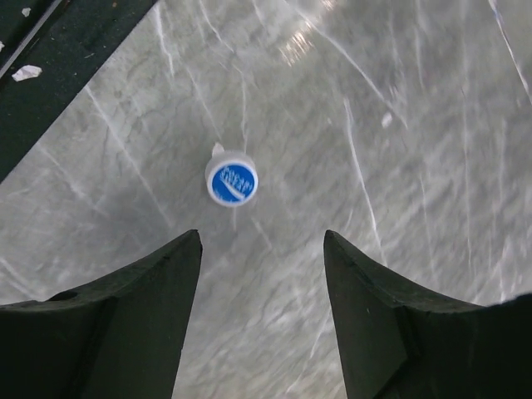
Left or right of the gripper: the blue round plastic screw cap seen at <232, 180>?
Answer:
Left.
